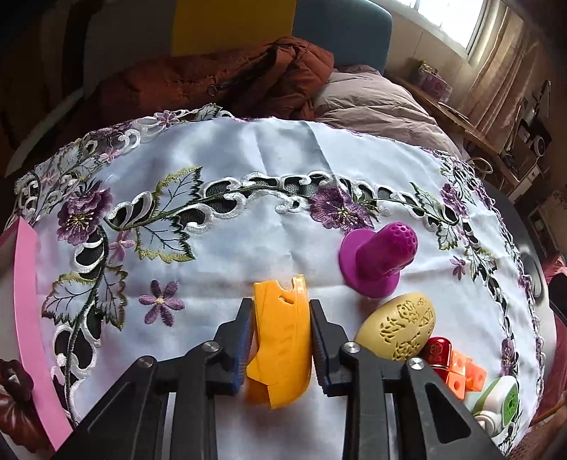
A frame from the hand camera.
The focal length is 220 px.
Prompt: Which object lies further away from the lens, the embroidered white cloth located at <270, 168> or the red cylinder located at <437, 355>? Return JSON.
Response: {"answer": "embroidered white cloth"}

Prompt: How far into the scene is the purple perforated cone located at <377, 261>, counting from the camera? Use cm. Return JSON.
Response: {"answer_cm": 13.4}

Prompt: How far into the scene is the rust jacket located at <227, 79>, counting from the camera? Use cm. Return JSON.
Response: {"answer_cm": 37.7}

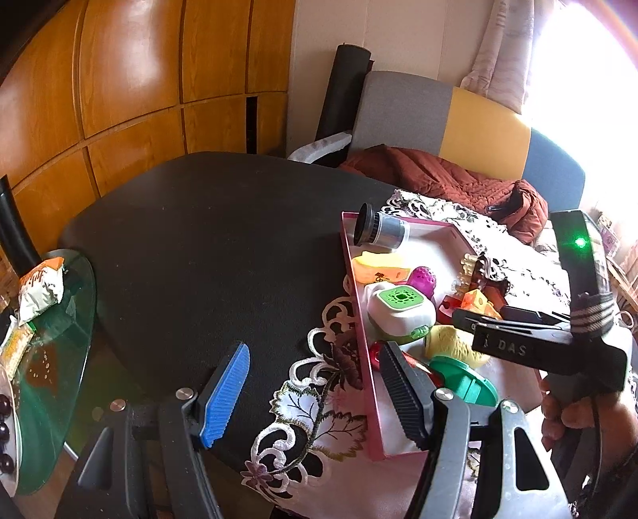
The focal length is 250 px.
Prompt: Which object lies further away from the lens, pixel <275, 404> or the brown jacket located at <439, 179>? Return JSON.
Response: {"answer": "brown jacket located at <439, 179>"}

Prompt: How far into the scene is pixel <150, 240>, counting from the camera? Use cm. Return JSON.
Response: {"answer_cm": 31.3}

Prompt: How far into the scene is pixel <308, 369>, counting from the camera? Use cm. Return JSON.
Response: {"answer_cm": 19.8}

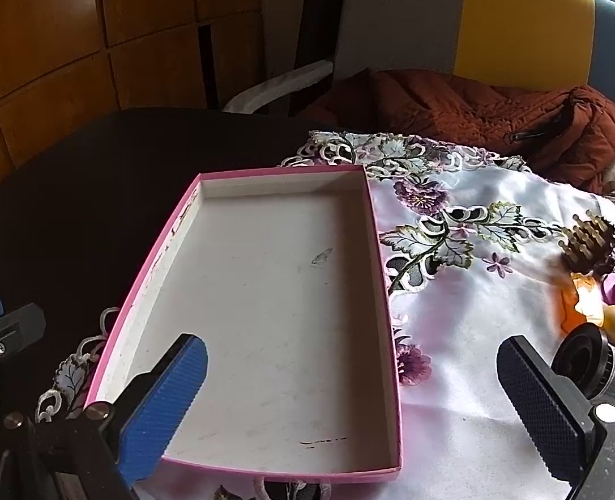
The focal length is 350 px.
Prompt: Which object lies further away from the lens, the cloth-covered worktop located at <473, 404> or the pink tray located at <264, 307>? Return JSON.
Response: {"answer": "pink tray"}

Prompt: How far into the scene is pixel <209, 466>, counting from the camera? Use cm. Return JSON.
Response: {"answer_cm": 14.8}

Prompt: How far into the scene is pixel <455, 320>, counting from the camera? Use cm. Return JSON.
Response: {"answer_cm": 24.0}

